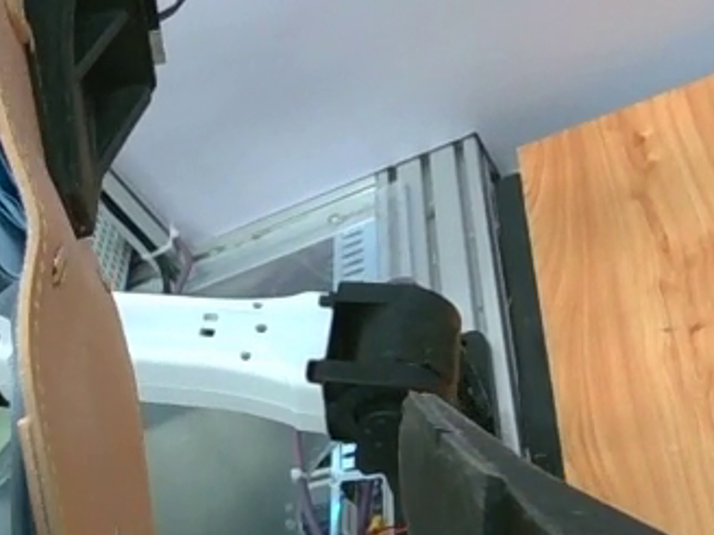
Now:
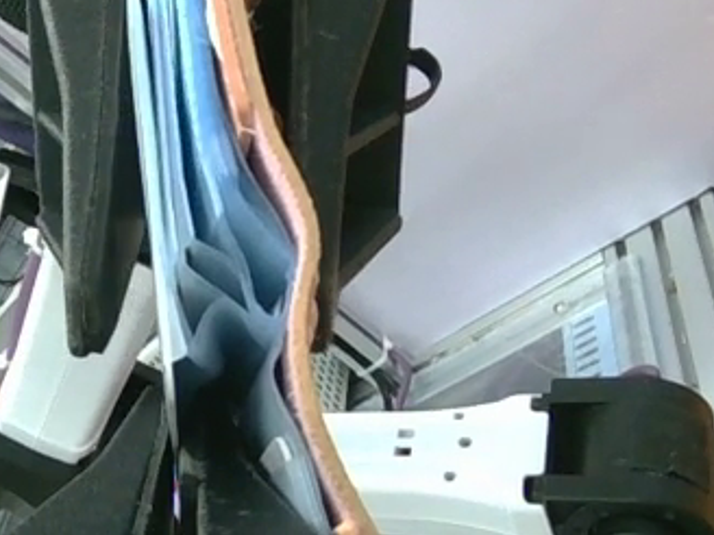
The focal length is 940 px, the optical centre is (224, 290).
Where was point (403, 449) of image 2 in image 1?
[208, 330]
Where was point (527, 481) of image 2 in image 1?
[310, 364]
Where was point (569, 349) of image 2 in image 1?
[338, 256]
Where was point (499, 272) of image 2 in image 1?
[285, 180]
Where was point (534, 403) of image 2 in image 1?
[322, 299]
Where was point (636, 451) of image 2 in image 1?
[401, 345]
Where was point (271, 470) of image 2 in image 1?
moved
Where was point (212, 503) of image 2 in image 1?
on the gripper
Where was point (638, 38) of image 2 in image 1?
out of view
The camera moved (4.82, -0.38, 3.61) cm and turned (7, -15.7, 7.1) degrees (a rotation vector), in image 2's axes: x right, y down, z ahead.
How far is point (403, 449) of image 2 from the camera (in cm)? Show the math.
In image 1: (208, 330)
Lens distortion: small
Without the rotation = (208, 330) rotated by (-7, 15.7, -7.1) degrees = (485, 435)
Parallax in x = 485 - 403 = 82 px
Pixels from centre = 485 - 224 = 261 px
Depth = (focal length · move right - pixels from centre · move ahead) / parallax = (940 · 4.82 - 261 · 3.61) / 82 = (4530.8 - 942.21) / 82 = 3588.59 / 82 = 43.8 cm
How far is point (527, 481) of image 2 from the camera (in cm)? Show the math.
In image 1: (310, 364)
Lens distortion: small
Without the rotation = (310, 364) rotated by (-7, 15.7, -7.1) degrees = (604, 462)
Parallax in x = 604 - 527 = 77 px
Pixels from centre = 604 - 224 = 380 px
Depth = (focal length · move right - pixels from centre · move ahead) / parallax = (940 · 4.82 - 380 · 3.61) / 77 = (4530.8 - 1371.8) / 77 = 3159 / 77 = 41.0 cm
